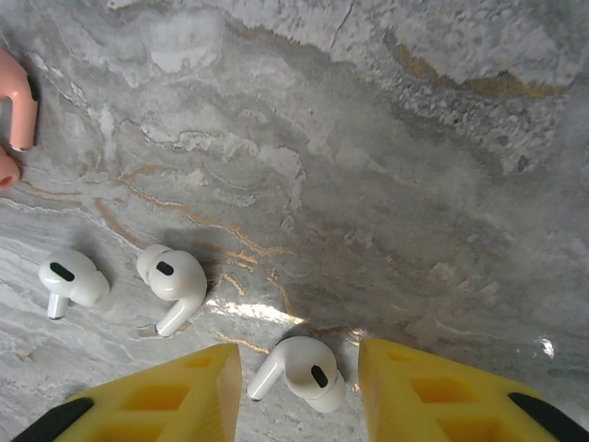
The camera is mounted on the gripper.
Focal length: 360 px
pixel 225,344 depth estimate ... 0.088 metres
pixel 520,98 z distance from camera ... 0.077 metres
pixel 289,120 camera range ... 0.094 metres
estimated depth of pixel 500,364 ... 0.091 metres
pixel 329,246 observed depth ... 0.099 metres
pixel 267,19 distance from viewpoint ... 0.090 metres
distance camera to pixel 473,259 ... 0.087 metres
